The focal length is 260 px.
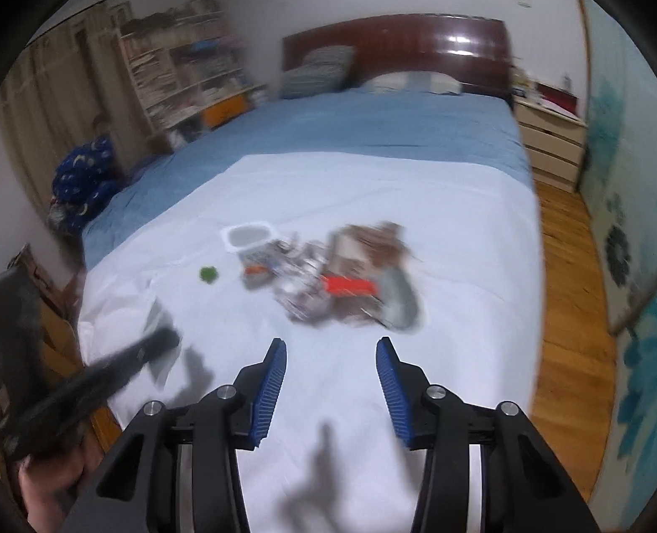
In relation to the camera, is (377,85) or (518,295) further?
(377,85)

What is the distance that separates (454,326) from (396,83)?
5.313 feet

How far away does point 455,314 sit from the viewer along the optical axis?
8.55 inches

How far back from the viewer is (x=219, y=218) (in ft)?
1.60

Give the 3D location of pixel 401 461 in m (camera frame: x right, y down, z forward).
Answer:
(0.052, 0.137, 0.138)

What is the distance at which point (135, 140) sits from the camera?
5.106 ft

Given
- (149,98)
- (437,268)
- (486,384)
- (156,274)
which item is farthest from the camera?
(149,98)

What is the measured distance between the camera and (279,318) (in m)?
0.26

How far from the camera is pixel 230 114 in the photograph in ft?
6.08

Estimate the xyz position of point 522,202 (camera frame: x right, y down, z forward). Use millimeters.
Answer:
(339, -118, 349)

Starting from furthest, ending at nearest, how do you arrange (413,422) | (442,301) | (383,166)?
(383,166) → (442,301) → (413,422)

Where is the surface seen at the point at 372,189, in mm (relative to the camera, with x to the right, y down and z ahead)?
(76, -134, 433)

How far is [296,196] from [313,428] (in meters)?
0.41

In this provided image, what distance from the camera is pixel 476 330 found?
201mm

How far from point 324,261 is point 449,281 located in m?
0.13

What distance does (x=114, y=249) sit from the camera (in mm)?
514

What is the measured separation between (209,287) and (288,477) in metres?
0.26

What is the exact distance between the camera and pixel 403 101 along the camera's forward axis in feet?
3.22

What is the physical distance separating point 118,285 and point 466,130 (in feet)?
3.16

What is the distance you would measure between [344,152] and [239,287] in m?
0.47

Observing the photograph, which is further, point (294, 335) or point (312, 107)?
point (312, 107)

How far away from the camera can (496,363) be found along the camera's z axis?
0.18m

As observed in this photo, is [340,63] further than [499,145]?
Yes
